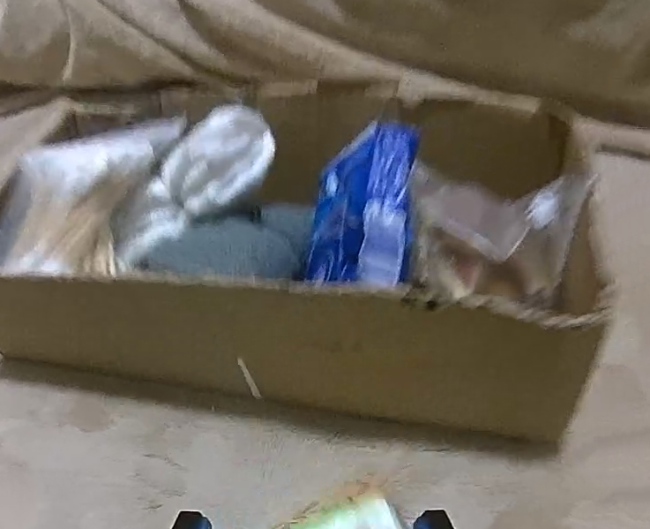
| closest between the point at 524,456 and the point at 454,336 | the point at 454,336 |
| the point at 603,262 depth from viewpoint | 0.14 meters |
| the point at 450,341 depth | 0.14 meters |
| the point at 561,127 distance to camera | 0.21 meters |
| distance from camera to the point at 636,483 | 0.16 meters |
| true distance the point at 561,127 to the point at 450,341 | 0.12 meters |
